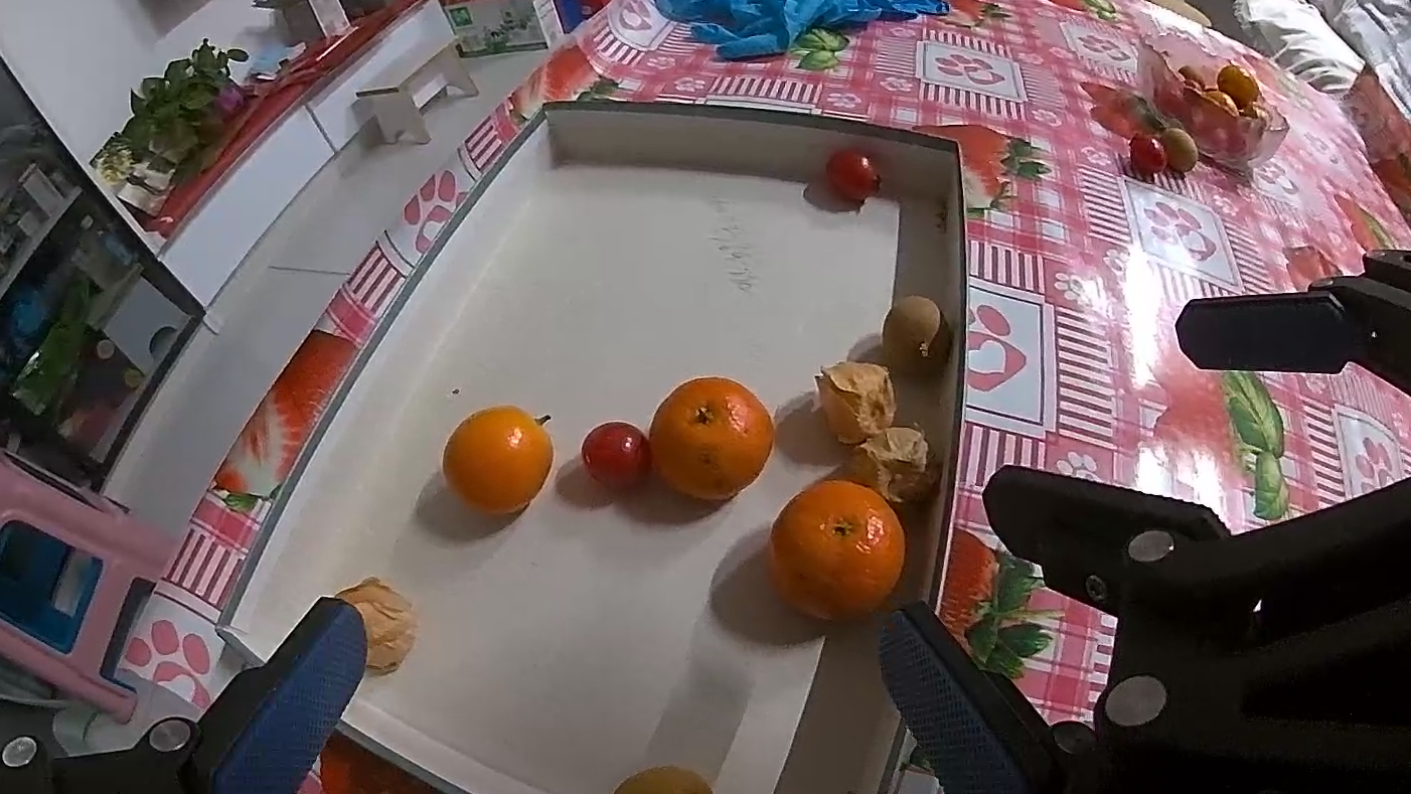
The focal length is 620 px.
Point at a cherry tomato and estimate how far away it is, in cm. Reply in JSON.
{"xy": [616, 452], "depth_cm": 19.5}
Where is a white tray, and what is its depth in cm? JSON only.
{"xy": [639, 248], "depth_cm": 26.7}
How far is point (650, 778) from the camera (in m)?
0.144
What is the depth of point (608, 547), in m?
0.199
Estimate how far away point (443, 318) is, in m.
0.262
